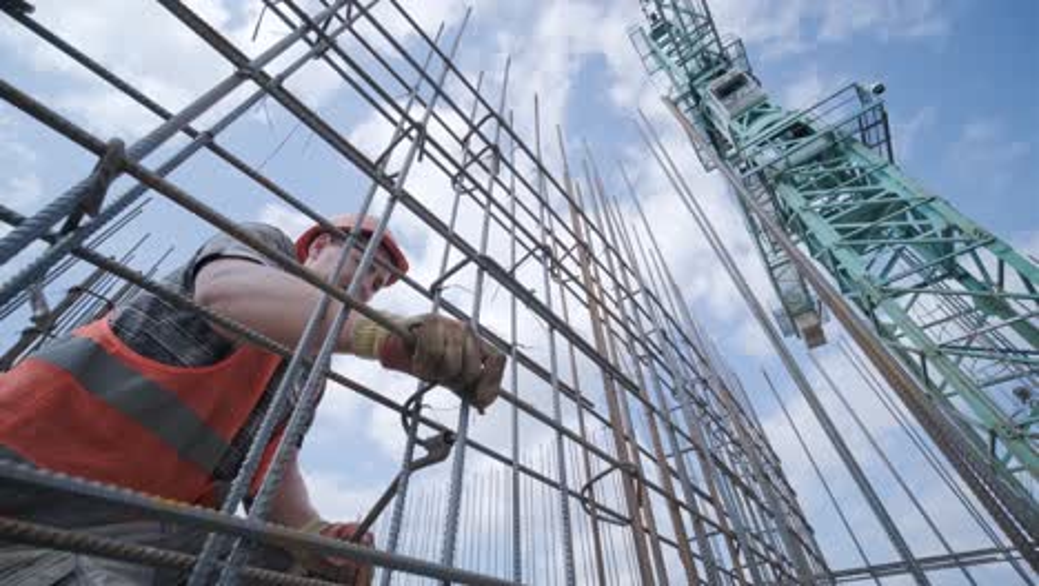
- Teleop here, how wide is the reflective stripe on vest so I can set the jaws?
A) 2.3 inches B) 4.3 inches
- A
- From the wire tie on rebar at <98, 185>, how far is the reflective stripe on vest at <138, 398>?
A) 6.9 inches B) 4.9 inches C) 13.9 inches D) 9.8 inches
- C
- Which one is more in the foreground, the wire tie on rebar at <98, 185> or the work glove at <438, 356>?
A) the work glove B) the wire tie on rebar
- B
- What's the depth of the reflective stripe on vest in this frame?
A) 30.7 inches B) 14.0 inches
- A
